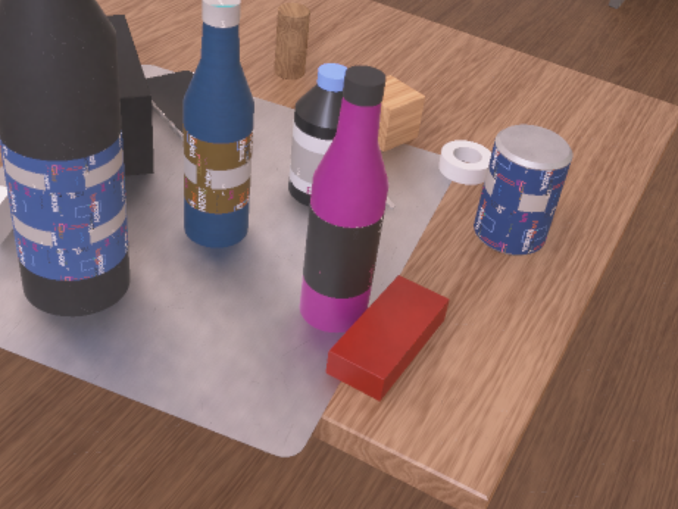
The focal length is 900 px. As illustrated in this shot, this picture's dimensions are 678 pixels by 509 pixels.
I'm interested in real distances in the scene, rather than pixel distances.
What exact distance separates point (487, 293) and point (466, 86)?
0.393m

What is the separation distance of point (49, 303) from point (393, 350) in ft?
0.929

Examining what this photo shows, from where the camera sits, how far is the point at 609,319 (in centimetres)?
176.7

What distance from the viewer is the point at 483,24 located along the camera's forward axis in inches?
108.64

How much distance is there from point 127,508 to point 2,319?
680 millimetres

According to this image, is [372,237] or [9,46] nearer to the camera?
[9,46]

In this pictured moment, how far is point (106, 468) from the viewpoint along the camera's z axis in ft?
4.557

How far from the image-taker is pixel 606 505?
142.4cm

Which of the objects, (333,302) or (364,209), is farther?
(333,302)

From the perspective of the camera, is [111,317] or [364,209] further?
[111,317]

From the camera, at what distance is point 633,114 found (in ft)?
3.683

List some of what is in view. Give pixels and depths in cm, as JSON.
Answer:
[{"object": "bottle", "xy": [218, 131], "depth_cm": 75.6}, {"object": "block", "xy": [387, 337], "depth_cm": 73.2}]

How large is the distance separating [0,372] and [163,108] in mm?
726

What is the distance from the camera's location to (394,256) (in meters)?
0.854

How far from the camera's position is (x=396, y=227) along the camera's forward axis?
890 millimetres

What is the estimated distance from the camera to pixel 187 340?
0.744 m

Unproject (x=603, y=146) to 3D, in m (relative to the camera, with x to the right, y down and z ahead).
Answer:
(0.315, -0.129, 1.054)

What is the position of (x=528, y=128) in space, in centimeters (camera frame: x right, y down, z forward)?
(18.2, -12.0, 85.0)
